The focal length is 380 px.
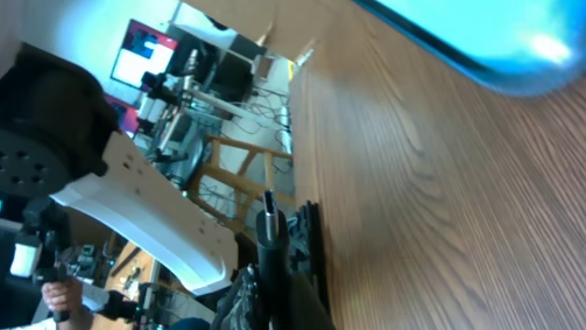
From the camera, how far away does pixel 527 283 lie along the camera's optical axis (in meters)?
0.299

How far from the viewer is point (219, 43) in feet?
11.388

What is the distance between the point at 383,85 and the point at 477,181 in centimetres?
24.0

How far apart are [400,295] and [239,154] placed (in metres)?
2.290

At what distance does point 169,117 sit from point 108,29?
148.5 centimetres

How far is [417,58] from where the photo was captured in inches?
20.26

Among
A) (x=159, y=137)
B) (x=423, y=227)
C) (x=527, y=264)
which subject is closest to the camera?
(x=527, y=264)

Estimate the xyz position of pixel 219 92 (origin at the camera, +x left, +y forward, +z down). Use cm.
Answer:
(67.1, 341.5, -66.1)

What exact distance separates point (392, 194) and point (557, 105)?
0.197 m

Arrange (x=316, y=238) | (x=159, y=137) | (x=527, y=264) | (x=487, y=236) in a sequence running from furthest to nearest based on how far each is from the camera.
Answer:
(x=159, y=137), (x=316, y=238), (x=487, y=236), (x=527, y=264)

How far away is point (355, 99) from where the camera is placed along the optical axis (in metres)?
0.619

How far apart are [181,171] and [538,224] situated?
2086mm

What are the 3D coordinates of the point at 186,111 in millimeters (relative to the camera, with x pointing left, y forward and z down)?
(699, 2463, -354)

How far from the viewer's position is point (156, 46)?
2698mm

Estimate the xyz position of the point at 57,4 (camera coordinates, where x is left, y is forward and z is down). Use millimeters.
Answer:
(2061, 3177, -1407)

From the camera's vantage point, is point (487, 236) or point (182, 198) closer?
point (487, 236)

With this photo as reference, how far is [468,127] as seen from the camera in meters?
0.398

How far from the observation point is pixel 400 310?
0.394 metres

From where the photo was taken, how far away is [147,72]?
2580 mm

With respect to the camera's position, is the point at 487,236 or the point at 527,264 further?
the point at 487,236

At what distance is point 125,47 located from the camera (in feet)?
8.769

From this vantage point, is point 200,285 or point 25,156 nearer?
point 25,156

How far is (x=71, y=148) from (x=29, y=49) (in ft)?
0.279
